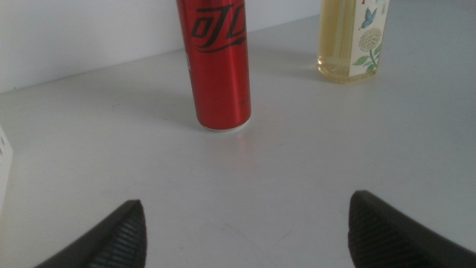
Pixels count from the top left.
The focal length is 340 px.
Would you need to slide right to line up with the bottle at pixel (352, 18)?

yep

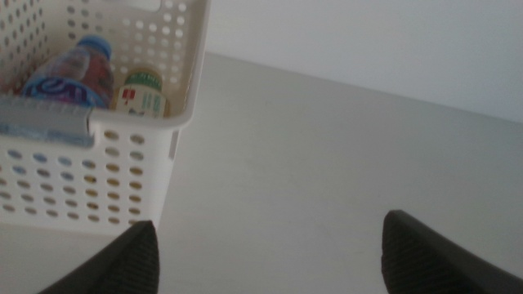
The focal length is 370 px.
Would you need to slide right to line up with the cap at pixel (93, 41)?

nope

